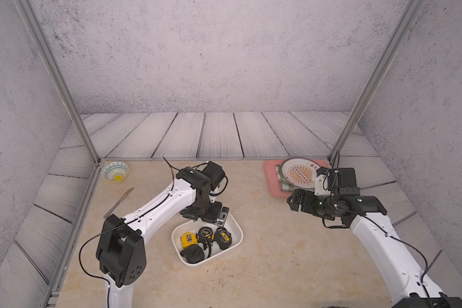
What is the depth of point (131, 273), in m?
0.504
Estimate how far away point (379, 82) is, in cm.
94.6
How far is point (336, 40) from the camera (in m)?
0.865
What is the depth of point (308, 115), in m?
1.097
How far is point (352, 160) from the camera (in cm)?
112.7
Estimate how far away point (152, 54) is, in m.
0.904
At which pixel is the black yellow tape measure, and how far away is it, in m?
(223, 238), 0.918 m
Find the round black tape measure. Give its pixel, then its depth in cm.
(205, 235), 93.0 cm
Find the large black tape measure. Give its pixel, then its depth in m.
(194, 253), 0.879 m
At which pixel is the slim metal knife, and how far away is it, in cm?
(130, 190), 113.5 cm
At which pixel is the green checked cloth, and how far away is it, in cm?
(284, 186), 110.6 cm
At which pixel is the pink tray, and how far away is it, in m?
(270, 178), 1.153 m
